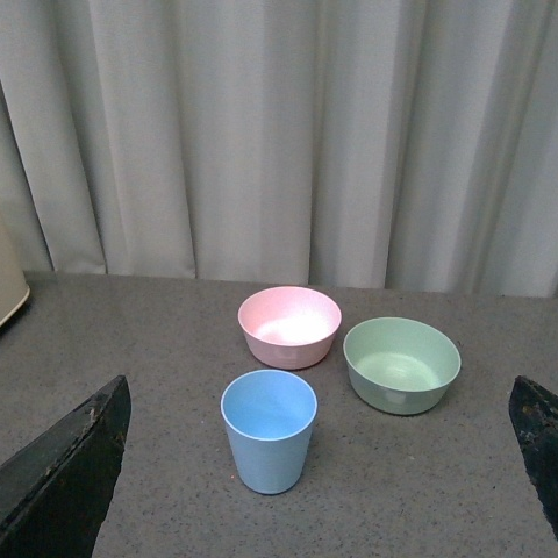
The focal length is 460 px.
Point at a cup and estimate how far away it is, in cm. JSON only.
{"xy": [267, 406], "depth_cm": 41.3}
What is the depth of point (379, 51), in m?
0.521
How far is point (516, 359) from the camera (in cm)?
53.6
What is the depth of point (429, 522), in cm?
36.5
